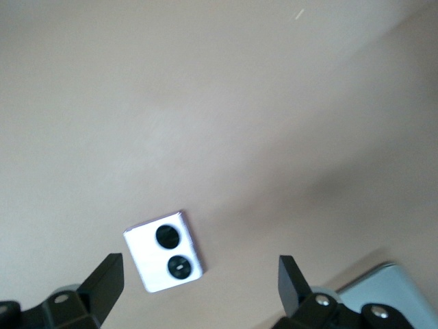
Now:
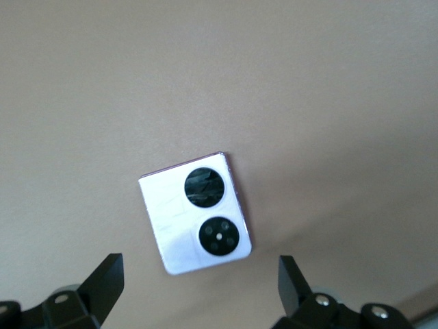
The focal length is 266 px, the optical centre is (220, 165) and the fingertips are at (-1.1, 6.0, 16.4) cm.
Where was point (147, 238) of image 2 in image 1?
[132, 269]
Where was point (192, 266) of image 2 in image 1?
[164, 287]
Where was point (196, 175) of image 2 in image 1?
[162, 229]
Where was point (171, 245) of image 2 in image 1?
[149, 274]
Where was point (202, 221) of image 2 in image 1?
[168, 258]
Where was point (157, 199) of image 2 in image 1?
[137, 245]
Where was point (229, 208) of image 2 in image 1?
[184, 249]
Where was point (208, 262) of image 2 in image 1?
[174, 283]
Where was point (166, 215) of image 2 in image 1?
[144, 255]
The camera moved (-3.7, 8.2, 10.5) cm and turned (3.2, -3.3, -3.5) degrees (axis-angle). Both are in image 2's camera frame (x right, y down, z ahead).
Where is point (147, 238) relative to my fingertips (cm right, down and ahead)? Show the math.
In image 1: (132, 269)
Lens distortion: small
With the camera's turn undone = (132, 269) rotated by (-3.2, 3.3, 3.5) degrees = (140, 279)
Parallax in y = 279 - 238 = 41 px
Pixels from centre = 279 - 165 = 114 px
Depth = (focal length * move down - pixels from centre * move ahead) / parallax = (266 * 8.2 - 114 * 10.5) / 41 = (2181.2 - 1197) / 41 = 984.2 / 41 = 24.0 cm
Right of the camera = (x - centre x) * depth / focal length = (147 - 220) * 24.0 / 266 = -6.6 cm
Down from the camera = (y - centre y) * depth / focal length = (238 - 165) * 24.0 / 266 = 6.6 cm
From the fingertips = (right, down, depth) - fingertips = (-6.6, 6.6, 24.0) - (-1.1, 6.0, 16.4) = (-5.5, 0.6, 7.6) cm
Between the fingers? no
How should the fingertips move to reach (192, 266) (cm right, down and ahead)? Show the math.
In image 1: (164, 287)
Lens distortion: small
With the camera's turn undone = (164, 287) rotated by (-3.2, 3.3, 3.5) degrees = (171, 301)
Parallax in y = 301 - 266 = 35 px
Pixels from centre = 301 - 165 = 136 px
Depth = (focal length * move down - pixels from centre * move ahead) / parallax = (266 * 8.2 - 136 * 10.5) / 35 = (2181.2 - 1428) / 35 = 753.2 / 35 = 21.5 cm
Right of the camera = (x - centre x) * depth / focal length = (192 - 220) * 21.5 / 266 = -2.3 cm
Down from the camera = (y - centre y) * depth / focal length = (266 - 165) * 21.5 / 266 = 8.2 cm
From the fingertips = (right, down, depth) - fingertips = (-2.3, 8.2, 21.5) - (-1.1, 6.0, 16.4) = (-1.2, 2.2, 5.1) cm
Between the fingers? no
